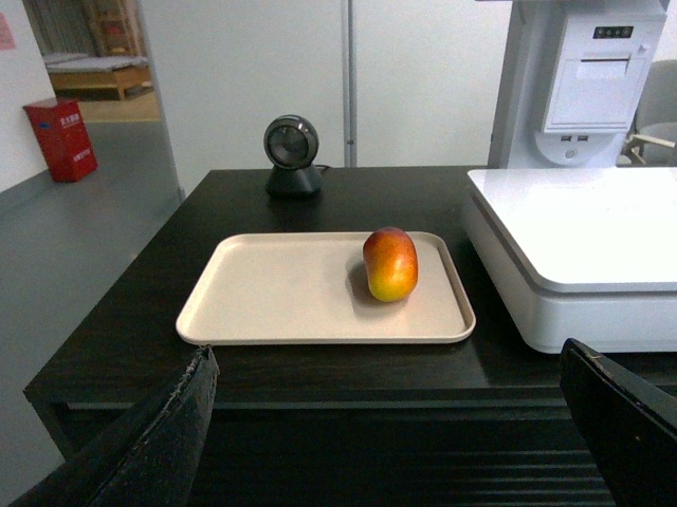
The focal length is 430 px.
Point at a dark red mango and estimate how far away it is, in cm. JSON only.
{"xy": [391, 264], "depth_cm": 44.4}
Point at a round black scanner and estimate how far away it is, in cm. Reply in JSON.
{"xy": [291, 154], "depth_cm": 71.2}
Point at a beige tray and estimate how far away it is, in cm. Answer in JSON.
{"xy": [285, 296], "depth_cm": 48.2}
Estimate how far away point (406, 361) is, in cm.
39.3
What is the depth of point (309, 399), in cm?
37.0
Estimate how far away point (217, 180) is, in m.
0.817
